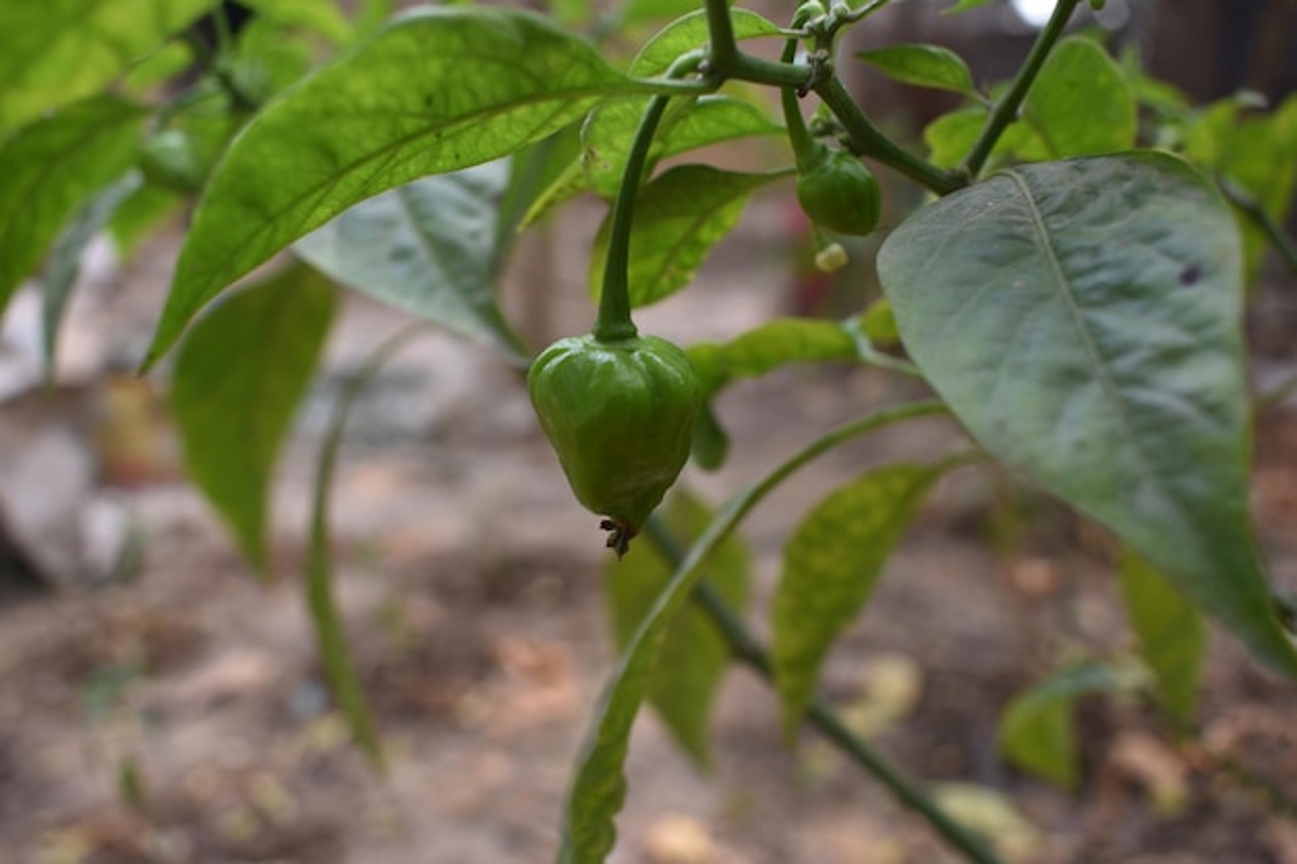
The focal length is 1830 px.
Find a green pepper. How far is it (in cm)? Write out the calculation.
Position in the image: (618, 423)
Opposite edges: (603, 340), (624, 552)
Size in pixels = √((624 − 603)² + (552 − 340)²) = 213 px
Real size ≈ 3.1 cm
Distance = focal length × real size ÷ size in pixels = 1830 × 3.1 ÷ 213 = 26.6 cm
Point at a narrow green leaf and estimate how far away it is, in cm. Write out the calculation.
Position in the image: (382, 135)
Opposite edges: (146, 359), (564, 32)
Size in pixels = √((564 − 146)² + (359 − 32)²) = 531 px
Real size ≈ 7.3 cm
Distance = focal length × real size ÷ size in pixels = 1830 × 7.3 ÷ 531 = 25.2 cm
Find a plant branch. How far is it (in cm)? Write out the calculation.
Position in the image: (881, 141)
Opposite edges: (815, 88), (947, 193)
Size in pixels = √((947 − 815)² + (193 − 88)²) = 169 px
Real size ≈ 2.6 cm
Distance = focal length × real size ÷ size in pixels = 1830 × 2.6 ÷ 169 = 28.2 cm
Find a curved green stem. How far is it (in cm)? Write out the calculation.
Position in the image: (620, 233)
Opposite edges: (606, 340), (651, 98)
Size in pixels = √((651 − 606)² + (340 − 98)²) = 246 px
Real size ≈ 3.7 cm
Distance = focal length × real size ÷ size in pixels = 1830 × 3.7 ÷ 246 = 27.5 cm
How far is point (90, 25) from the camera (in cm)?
39.8
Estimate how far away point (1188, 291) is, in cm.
23.1
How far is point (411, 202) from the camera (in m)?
0.409
